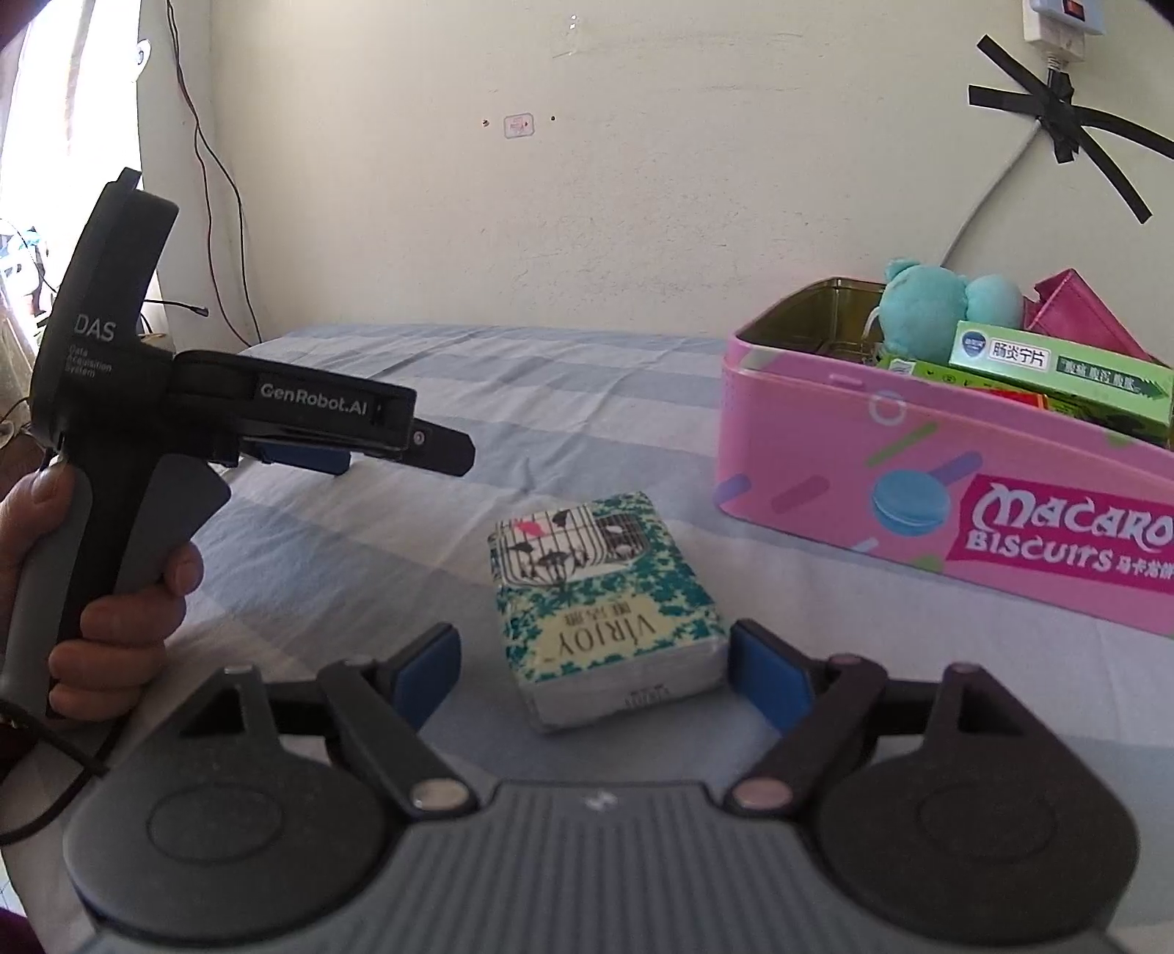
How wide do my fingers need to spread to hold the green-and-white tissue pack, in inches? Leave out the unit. 2.2
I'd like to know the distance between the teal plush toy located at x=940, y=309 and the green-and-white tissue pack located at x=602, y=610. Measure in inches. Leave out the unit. 11.2
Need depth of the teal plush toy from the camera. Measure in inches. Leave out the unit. 10.7
